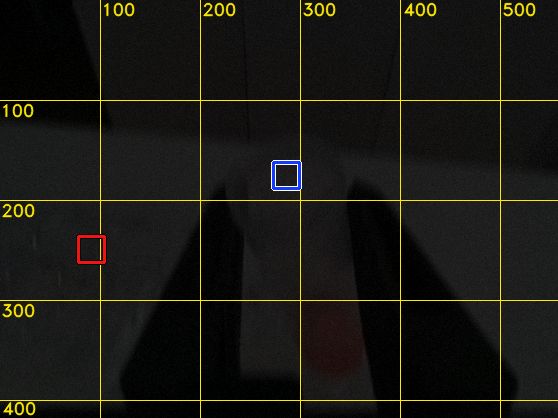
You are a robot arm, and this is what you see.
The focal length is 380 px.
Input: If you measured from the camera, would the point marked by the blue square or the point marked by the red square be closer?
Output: point marked by the blue square
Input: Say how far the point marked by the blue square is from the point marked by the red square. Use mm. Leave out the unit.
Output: 124
